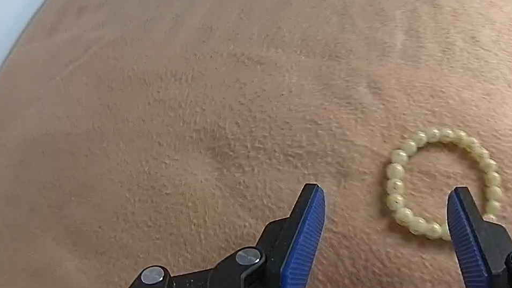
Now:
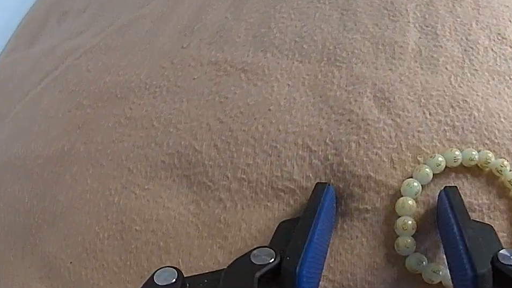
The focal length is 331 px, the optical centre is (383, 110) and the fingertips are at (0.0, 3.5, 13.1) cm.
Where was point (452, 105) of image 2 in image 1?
[432, 95]
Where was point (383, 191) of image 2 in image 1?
[377, 159]
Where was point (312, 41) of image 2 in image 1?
[316, 40]
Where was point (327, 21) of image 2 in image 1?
[328, 23]
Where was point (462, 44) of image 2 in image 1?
[441, 45]
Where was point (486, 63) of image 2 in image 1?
[461, 61]
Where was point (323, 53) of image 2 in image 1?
[325, 50]
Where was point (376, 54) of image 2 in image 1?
[369, 52]
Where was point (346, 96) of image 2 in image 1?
[345, 85]
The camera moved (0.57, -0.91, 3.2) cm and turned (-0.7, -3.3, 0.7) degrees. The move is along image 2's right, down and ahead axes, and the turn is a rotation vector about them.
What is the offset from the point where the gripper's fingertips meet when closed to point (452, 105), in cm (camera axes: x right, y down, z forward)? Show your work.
Match in image 1: (432, 95)
Lens distortion: small
Corrected for the turn = (432, 95) rotated by (0.7, 3.3, -0.7) degrees = (451, 90)
Disparity in y = 90 − 105 = -15 px
Pixels from centre = 90 − 110 = -20 px
Depth = (focal length × move down − pixels from centre × move ahead) ÷ disparity = (331 × (-0.91) − (-20) × 3.2) ÷ (-15) = (-301.21 − (-64)) ÷ (-15) = -237.21 ÷ (-15) = 15.8 cm
Right of the camera = (x − centre x) × depth ÷ focal length = (452 − 383) × 15.8 ÷ 331 = 3.3 cm
Down from the camera = (y − centre y) × depth ÷ focal length = (105 − 110) × 15.8 ÷ 331 = -0.2 cm
Offset = (right, down, depth) − fingertips = (3.3, -0.2, 15.8) − (0.0, 3.5, 13.1) = (3.3, -3.7, 2.7) cm
Between the fingers? no
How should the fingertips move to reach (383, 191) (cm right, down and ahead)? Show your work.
Match in image 1: (377, 159)
Lens distortion: small
Corrected for the turn = (377, 159) rotated by (0.7, 3.3, -0.7) degrees = (397, 155)
Disparity in y = 155 − 191 = -36 px
Pixels from centre = 155 − 110 = 45 px
Depth = (focal length × move down − pixels from centre × move ahead) ÷ disparity = (331 × (-0.91) − 45 × 3.2) ÷ (-36) = (-301.21 − 144) ÷ (-36) = -445.21 ÷ (-36) = 12.4 cm
Right of the camera = (x − centre x) × depth ÷ focal length = (383 − 383) × 12.4 ÷ 331 = 0.0 cm
Down from the camera = (y − centre y) × depth ÷ focal length = (191 − 110) × 12.4 ÷ 331 = 3.0 cm
Offset = (right, down, depth) − fingertips = (0.0, 3.0, 12.4) − (0.0, 3.5, 13.1) = (0.0, -0.5, -0.7) cm
Between the fingers? yes
